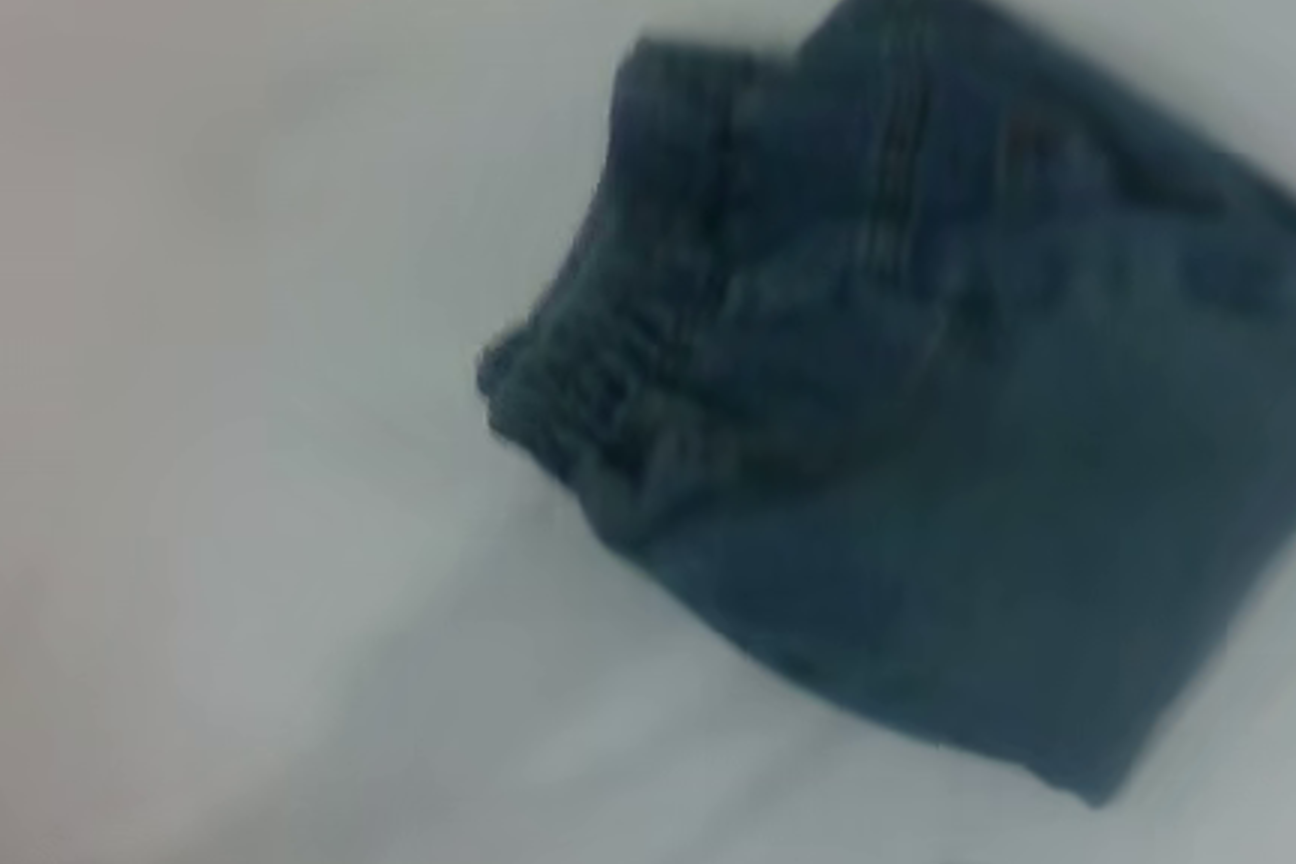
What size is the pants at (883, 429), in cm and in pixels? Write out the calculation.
Real size ≈ 21.2 cm
Edges: (746, 649), (1106, 74)
Size in the image = √((1106 − 746)² + (649 − 74)²) = 678 px
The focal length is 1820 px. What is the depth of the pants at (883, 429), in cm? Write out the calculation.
Distance from the camera = focal length × real size / size in the image = 1820 × 21.2 / 678 = 56.9 cm
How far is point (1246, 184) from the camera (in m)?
0.544
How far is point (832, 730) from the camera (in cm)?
56.3
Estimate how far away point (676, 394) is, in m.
0.580
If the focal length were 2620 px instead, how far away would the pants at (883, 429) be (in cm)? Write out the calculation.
Distance from the camera = focal length × real size / size in the image = 2620 × 21.2 / 678 = 81.9 cm
